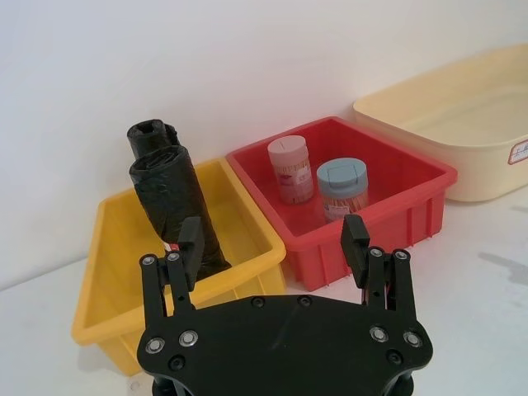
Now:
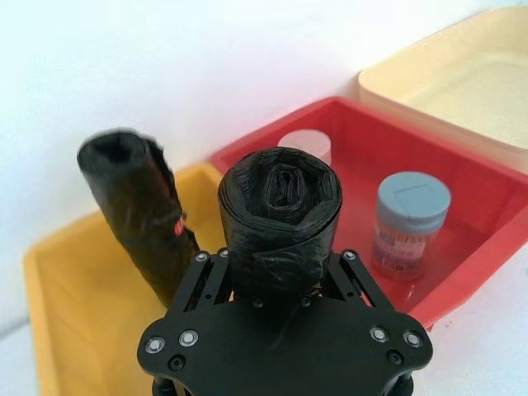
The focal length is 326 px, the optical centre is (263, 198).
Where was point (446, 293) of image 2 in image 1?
[335, 226]
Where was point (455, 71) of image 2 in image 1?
[464, 100]
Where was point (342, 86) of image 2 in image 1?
[340, 110]
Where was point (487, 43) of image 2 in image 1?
[499, 75]
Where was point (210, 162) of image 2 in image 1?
[225, 158]
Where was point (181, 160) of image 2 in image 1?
[203, 154]
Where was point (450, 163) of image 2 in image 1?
[394, 159]
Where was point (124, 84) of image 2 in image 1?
[166, 101]
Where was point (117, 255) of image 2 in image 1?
hidden
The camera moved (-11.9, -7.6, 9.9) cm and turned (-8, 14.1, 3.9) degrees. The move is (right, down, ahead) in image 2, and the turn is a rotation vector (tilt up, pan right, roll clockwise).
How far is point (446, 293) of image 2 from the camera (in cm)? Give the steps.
Same point in image 1: (335, 226)
Lens distortion: small
Corrected for the turn = (335, 226) rotated by (8, -14.1, -3.9) degrees = (254, 178)
Disparity in x = 254 - 446 = -192 px
Pixels from centre = 254 - 263 = -9 px
Depth = (focal length · move right - pixels from centre · move ahead) / disparity = (326 · (-11.9) - (-9) · 9.9) / (-192) = (-3879.4 - (-89.1)) / (-192) = -3790.3 / (-192) = 19.7 cm
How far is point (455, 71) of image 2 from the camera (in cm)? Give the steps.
Same point in image 1: (464, 100)
Lens distortion: small
Corrected for the turn = (464, 100) rotated by (8, -14.1, -3.9) degrees = (365, 51)
Disparity in x = 365 - 455 = -90 px
Pixels from centre = 365 - 263 = 102 px
Depth = (focal length · move right - pixels from centre · move ahead) / disparity = (326 · (-11.9) - 102 · 9.9) / (-90) = (-3879.4 - 1009.8) / (-90) = -4889.2 / (-90) = 54.3 cm
